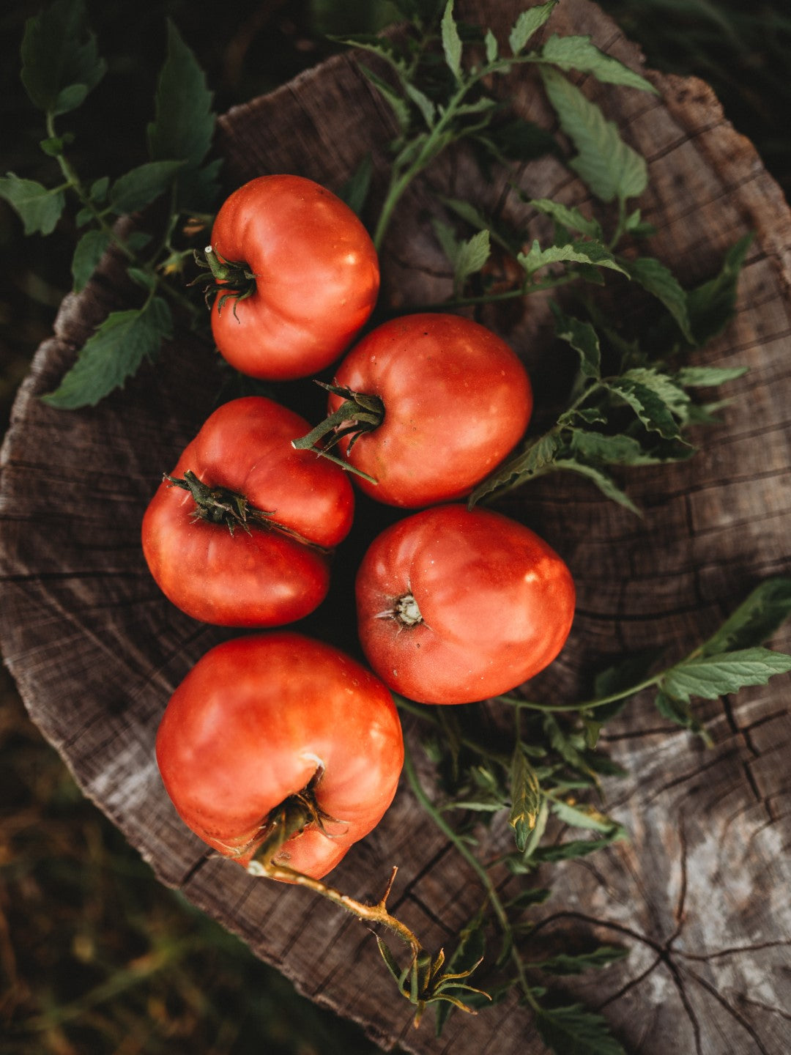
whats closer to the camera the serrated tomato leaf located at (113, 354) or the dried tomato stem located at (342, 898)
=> dried tomato stem
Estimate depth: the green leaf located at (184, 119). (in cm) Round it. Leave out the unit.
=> 40
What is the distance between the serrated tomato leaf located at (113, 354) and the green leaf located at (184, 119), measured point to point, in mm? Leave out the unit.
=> 102
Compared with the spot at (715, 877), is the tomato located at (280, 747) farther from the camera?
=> nope
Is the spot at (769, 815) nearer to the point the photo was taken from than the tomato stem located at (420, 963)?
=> nope
